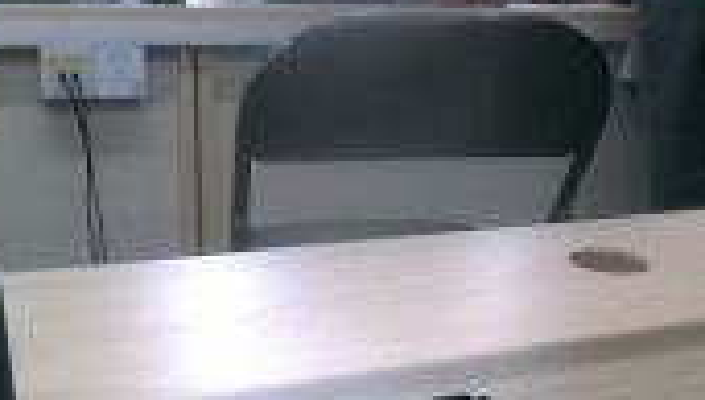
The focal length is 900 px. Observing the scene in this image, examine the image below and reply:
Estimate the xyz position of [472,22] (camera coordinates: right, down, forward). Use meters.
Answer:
(0.126, -0.185, 0.949)

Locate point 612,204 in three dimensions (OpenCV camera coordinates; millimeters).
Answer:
(540, 10, 1862)

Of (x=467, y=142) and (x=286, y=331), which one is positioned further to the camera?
(x=467, y=142)

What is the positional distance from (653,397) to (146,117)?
1.267 m

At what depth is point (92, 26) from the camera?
4.775ft

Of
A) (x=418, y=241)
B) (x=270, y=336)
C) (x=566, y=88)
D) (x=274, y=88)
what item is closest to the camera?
(x=270, y=336)

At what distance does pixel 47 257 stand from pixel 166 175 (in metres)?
0.245

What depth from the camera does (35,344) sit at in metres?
0.419

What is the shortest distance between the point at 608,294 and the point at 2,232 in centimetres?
121.5

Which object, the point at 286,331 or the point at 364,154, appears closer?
the point at 286,331

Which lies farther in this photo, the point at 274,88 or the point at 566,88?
the point at 566,88

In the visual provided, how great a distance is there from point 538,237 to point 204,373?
290 millimetres

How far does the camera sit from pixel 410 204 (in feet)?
5.533

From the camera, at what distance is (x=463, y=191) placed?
5.668 ft

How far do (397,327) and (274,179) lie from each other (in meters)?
1.145

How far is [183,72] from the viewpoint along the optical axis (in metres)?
1.539

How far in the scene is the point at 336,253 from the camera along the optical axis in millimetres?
563

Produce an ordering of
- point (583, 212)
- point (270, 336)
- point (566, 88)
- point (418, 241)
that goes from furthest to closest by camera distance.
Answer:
point (583, 212) → point (566, 88) → point (418, 241) → point (270, 336)

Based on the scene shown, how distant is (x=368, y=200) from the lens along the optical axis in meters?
1.653

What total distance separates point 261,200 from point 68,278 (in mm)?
1069

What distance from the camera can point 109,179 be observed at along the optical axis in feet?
5.005

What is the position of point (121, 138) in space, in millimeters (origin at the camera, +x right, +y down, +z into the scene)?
(-390, -103, 1520)

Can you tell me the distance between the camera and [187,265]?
0.533 metres
